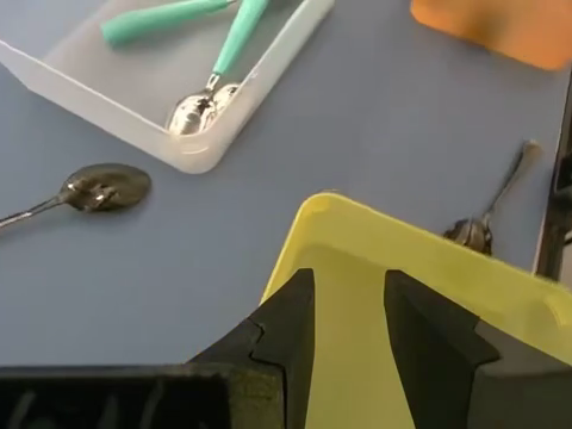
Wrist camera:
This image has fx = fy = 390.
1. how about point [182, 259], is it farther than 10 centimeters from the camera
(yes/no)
Yes
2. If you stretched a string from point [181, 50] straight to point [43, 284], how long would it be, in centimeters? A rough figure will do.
21 centimeters
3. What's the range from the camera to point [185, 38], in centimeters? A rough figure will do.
35 centimeters
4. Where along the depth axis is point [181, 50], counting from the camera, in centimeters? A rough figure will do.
34 centimeters
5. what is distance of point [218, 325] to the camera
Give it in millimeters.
265 millimeters
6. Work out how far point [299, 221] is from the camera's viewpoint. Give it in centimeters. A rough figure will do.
23 centimeters
